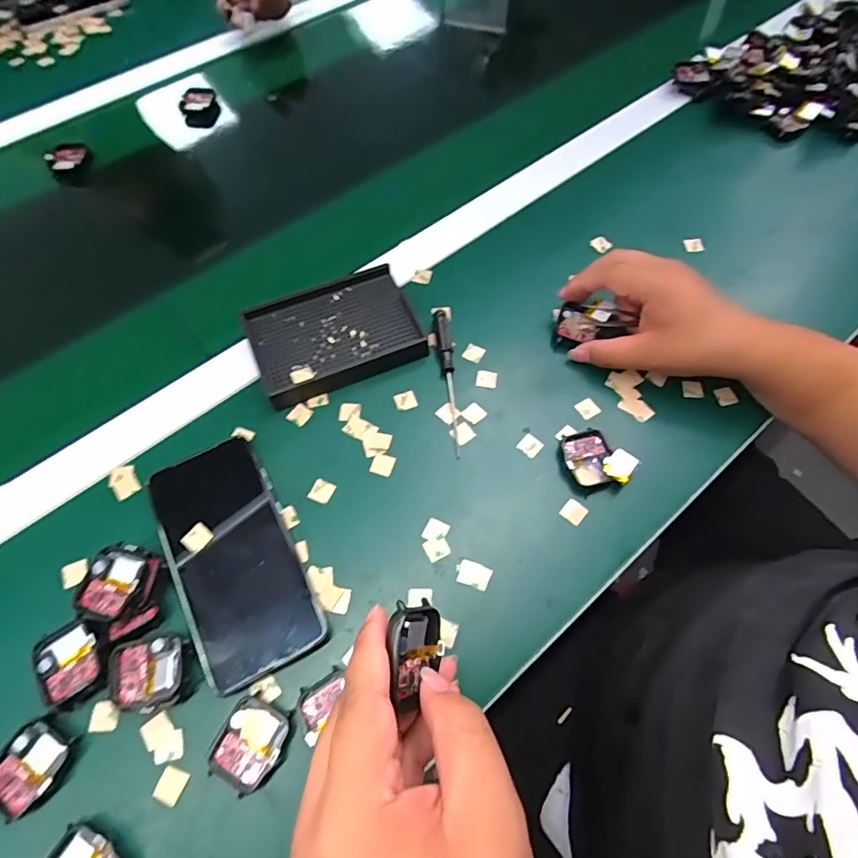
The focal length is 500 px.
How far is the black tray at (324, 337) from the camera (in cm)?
42.6
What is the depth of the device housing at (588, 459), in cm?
38.0
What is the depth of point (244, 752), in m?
0.293
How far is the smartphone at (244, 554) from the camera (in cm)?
34.5
